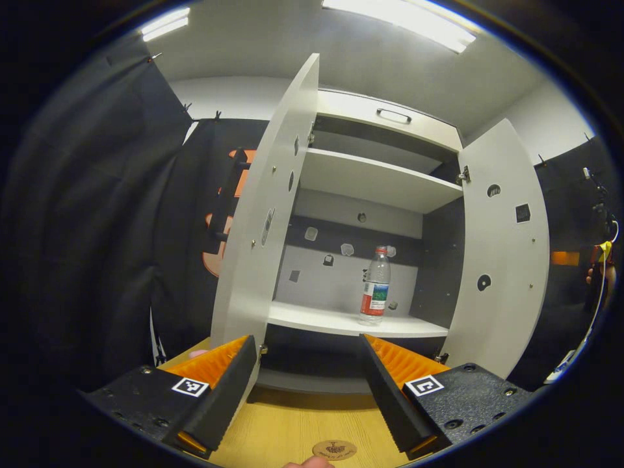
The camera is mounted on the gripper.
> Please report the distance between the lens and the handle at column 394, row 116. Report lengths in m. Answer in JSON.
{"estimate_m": 0.497}
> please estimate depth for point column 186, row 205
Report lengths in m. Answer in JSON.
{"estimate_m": 0.885}
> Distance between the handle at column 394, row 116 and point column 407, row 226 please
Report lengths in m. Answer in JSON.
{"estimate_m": 0.493}
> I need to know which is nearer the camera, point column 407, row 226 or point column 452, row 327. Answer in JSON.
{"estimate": "point column 452, row 327"}
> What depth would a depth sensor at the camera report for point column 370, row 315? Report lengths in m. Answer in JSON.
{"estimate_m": 0.514}
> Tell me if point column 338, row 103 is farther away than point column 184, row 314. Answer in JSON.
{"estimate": false}
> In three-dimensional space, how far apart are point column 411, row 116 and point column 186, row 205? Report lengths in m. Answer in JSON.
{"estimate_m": 1.040}
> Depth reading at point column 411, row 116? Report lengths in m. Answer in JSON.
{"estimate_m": 0.497}
